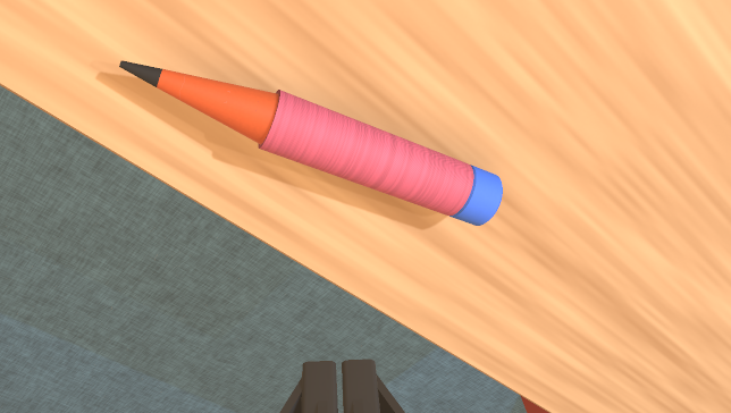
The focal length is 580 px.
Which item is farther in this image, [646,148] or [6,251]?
[6,251]

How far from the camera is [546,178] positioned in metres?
0.204

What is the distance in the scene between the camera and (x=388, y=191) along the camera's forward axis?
0.179 m

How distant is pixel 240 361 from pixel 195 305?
243 millimetres

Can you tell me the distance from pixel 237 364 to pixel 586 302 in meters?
1.485

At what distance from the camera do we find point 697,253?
0.234 m

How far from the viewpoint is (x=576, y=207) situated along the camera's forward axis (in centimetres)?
21.3

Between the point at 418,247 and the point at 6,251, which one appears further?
the point at 6,251

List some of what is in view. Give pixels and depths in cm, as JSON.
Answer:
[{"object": "marker", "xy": [337, 144], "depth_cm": 16.7}]

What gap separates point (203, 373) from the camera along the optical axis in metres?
1.608

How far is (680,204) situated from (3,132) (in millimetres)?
1234

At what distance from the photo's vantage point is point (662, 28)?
17.7 centimetres

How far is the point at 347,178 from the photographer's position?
0.176 meters

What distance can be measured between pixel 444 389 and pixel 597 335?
159.7 cm

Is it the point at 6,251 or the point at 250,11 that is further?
the point at 6,251

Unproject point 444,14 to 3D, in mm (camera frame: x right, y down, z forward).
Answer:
(22, -54, 166)

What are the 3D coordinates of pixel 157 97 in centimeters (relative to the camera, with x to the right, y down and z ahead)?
(-6.1, -3.2, 17.0)

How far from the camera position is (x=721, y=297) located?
251 mm
